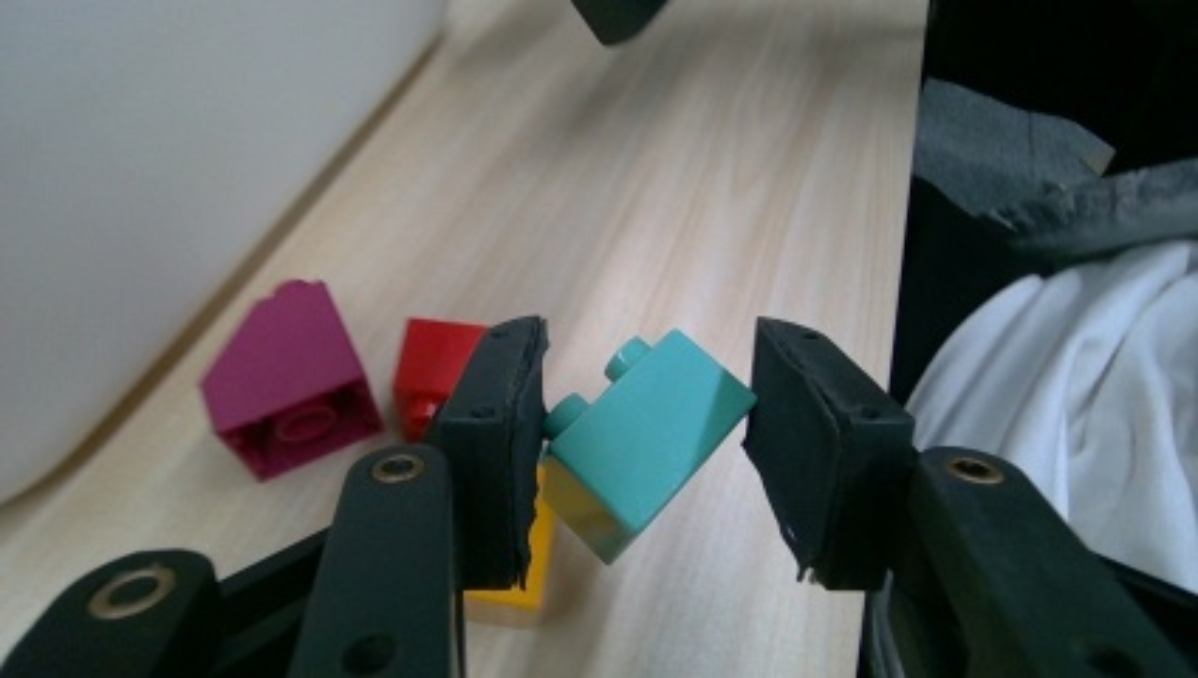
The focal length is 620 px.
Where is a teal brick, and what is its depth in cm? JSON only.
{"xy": [642, 442], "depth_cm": 8.3}
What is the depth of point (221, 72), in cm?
13.5
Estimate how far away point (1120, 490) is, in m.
0.182
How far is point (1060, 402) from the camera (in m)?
0.201
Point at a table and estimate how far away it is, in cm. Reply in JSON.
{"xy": [736, 185], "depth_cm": 23.2}
